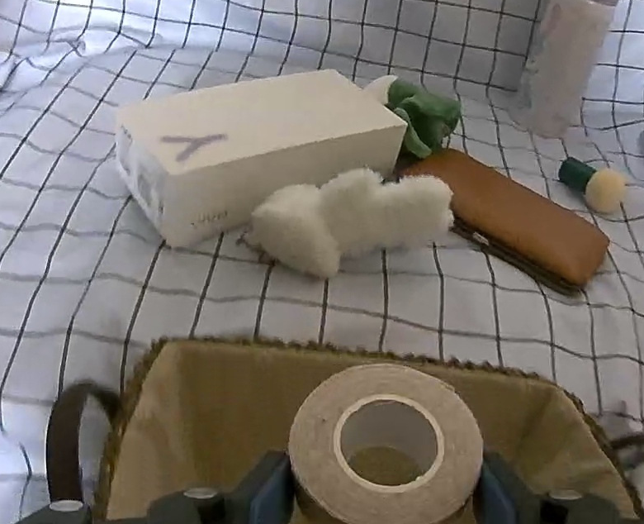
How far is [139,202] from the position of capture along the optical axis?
0.385m

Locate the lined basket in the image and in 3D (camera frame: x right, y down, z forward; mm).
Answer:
(216, 395), at (-54, 67, 305)

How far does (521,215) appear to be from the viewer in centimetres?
41.7

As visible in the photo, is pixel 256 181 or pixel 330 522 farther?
pixel 256 181

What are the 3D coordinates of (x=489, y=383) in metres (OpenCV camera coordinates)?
(0.090, 0.065, 0.318)

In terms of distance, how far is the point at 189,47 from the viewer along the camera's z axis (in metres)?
0.573

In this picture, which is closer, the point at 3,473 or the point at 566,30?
the point at 3,473

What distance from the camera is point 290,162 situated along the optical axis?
0.381 meters

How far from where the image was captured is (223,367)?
0.303m

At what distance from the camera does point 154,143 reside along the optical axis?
0.356 metres

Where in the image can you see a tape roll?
(384,460)

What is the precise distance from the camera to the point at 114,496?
21.2cm

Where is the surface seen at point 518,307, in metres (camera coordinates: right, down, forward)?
(0.121, 0.027, 0.364)

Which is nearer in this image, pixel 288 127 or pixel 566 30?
pixel 288 127

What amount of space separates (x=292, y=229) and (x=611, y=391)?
21.2 centimetres

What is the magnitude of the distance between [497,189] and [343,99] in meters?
0.130

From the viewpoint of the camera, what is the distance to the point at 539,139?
1.804 ft

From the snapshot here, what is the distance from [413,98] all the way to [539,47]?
16.7 cm

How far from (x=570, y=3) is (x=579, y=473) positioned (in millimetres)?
401
